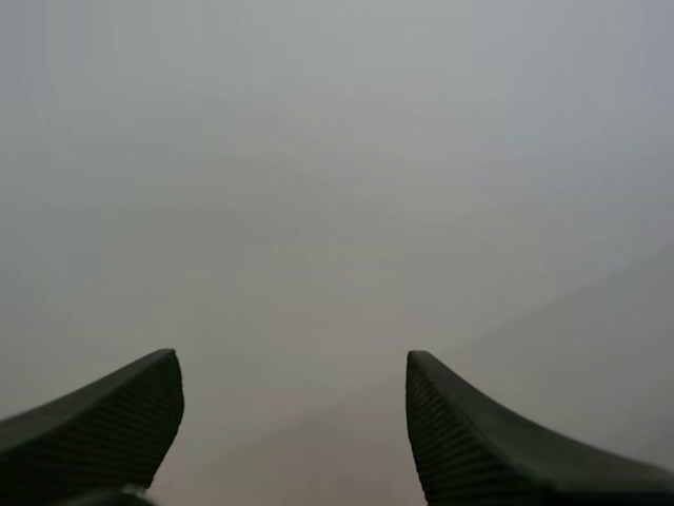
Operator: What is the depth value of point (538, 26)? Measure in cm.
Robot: Around 31.7 cm.
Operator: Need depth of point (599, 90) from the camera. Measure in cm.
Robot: It's 32.8 cm away.
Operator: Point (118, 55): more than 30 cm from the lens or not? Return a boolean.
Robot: true
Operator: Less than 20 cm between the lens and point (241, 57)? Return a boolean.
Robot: false
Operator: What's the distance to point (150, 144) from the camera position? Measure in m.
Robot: The depth is 0.386 m.
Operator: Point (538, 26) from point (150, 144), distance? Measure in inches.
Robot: About 13.8 in.
